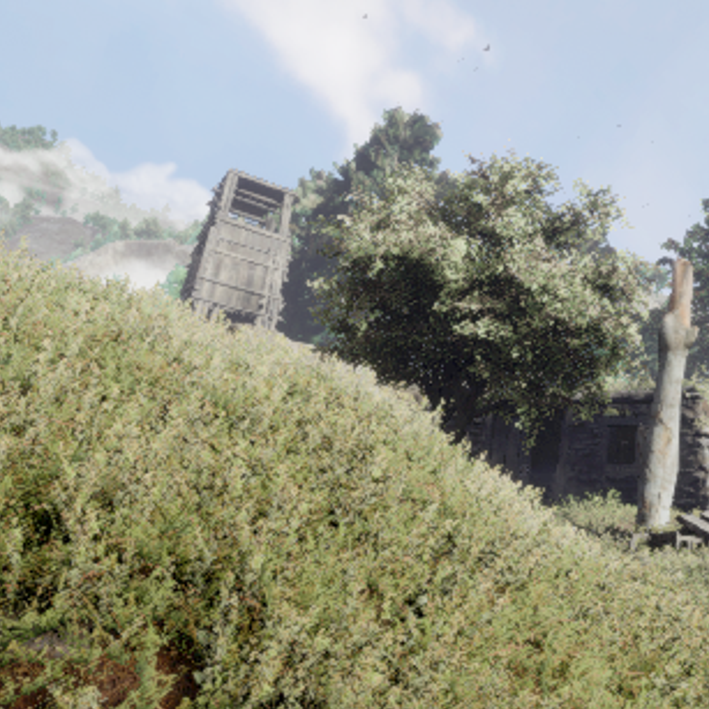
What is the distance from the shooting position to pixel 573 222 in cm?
1426

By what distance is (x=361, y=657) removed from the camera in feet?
5.29

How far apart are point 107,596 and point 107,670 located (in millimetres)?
146

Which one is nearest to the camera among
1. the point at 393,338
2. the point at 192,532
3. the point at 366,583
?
the point at 192,532

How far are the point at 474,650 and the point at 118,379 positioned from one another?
1.46 m

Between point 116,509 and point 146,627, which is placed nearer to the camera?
point 146,627

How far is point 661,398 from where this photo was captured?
1158 centimetres

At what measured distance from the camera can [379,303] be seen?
1415 centimetres

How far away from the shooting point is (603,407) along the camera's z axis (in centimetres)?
1663

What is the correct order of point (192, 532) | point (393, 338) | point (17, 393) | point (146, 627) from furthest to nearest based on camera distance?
point (393, 338) → point (17, 393) → point (192, 532) → point (146, 627)

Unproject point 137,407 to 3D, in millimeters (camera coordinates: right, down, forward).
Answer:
(-599, 152, 2297)

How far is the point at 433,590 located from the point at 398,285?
1187 centimetres

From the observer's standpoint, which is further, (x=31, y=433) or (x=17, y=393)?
(x=17, y=393)

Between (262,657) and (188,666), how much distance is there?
173 mm

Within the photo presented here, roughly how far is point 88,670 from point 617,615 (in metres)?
1.59

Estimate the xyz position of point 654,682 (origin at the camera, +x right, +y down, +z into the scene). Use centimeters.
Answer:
(84, 92, 196)

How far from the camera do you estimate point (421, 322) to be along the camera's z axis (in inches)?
526

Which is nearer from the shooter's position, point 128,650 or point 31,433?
point 128,650

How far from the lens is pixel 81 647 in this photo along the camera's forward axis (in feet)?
5.23

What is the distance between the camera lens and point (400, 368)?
645 inches

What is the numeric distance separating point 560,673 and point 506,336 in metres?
10.8

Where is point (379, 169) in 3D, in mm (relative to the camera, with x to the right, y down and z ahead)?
(1502, -9060, 36444)

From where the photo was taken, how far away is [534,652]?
196 centimetres
